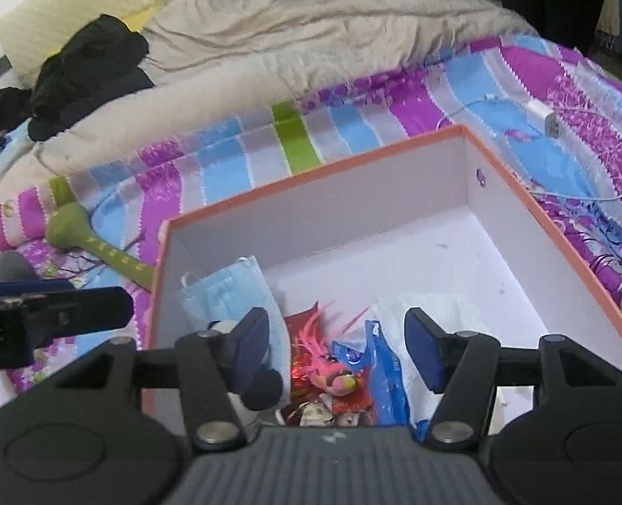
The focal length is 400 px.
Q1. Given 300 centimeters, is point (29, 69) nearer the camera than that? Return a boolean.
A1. True

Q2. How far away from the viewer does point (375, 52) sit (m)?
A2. 0.660 meters.

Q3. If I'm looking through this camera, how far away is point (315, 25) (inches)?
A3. 30.7 inches.

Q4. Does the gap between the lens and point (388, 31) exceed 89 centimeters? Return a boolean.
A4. False

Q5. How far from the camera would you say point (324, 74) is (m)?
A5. 0.643 meters.

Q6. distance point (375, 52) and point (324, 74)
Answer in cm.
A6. 11.2 centimeters.

